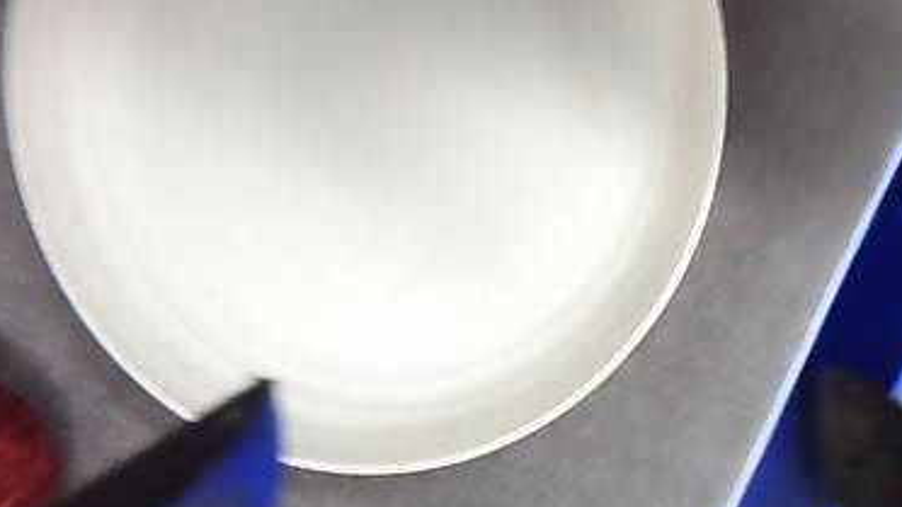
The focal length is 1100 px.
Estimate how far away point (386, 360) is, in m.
0.311
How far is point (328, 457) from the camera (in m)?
0.301
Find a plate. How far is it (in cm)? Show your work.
Position in the image: (369, 54)
Edge pixels: (6, 73), (726, 73)
Apparent size = 726 - 6 = 720 px
Actual size ≈ 20.3 cm
Depth = focal length × actual size / apparent size = 1100 × 20.3 / 720 = 31.0 cm
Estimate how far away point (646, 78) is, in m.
0.282
